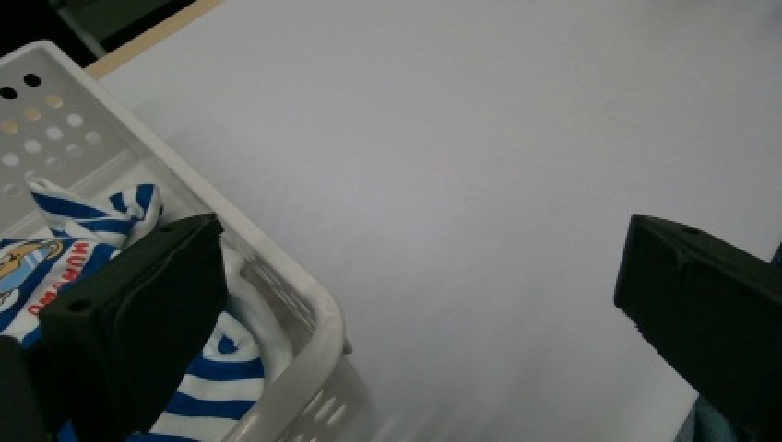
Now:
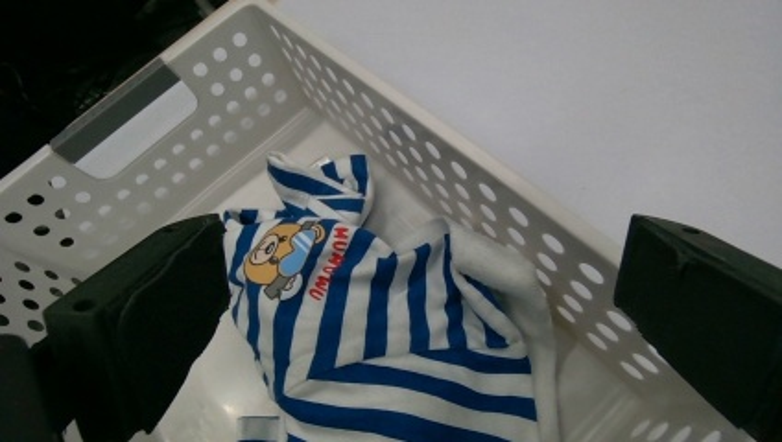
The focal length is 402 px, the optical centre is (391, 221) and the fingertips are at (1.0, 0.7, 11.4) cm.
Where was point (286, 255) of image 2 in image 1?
[11, 271]
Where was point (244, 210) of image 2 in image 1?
[4, 240]
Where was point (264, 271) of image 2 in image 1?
out of view
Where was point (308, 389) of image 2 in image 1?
out of view
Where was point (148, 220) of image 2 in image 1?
out of view
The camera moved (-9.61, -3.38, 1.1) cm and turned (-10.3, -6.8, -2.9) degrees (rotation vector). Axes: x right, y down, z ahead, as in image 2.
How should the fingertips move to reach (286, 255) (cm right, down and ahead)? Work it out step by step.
In image 1: (11, 271)
Lens distortion: small
Without the rotation = (11, 271) rotated by (10.3, 6.8, 2.9) degrees = (93, 181)
Shift in x = 93 - 286 = -193 px
Pixels from centre = 93 - 391 = -298 px
Depth = (focal length * move right - pixels from centre * move ahead) / shift = (402 * (-9.61) - (-298) * 1.1) / (-193) = (-3863.22 - (-327.8)) / (-193) = -3535.42 / (-193) = 18.3 cm
Right of the camera = (x - centre x) * depth / focal length = (286 - 391) * 18.3 / 402 = -4.8 cm
Down from the camera = (y - centre y) * depth / focal length = (255 - 221) * 18.3 / 402 = 1.5 cm
Offset = (right, down, depth) - fingertips = (-4.8, 1.5, 18.3) - (1.0, 0.7, 11.4) = (-5.8, 0.8, 6.9) cm
Is that point where the fingertips would close? no
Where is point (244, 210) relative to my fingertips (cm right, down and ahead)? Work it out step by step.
In image 1: (4, 240)
Lens distortion: small
Without the rotation = (4, 240) rotated by (10.3, 6.8, 2.9) degrees = (85, 152)
Shift in x = 85 - 244 = -159 px
Pixels from centre = 85 - 391 = -306 px
Depth = (focal length * move right - pixels from centre * move ahead) / shift = (402 * (-9.61) - (-306) * 1.1) / (-159) = (-3863.22 - (-336.6)) / (-159) = -3526.62 / (-159) = 22.2 cm
Right of the camera = (x - centre x) * depth / focal length = (244 - 391) * 22.2 / 402 = -8.1 cm
Down from the camera = (y - centre y) * depth / focal length = (210 - 221) * 22.2 / 402 = -0.6 cm
Offset = (right, down, depth) - fingertips = (-8.1, -0.6, 22.2) - (1.0, 0.7, 11.4) = (-9.1, -1.3, 10.8) cm
Is that point where the fingertips would close? no
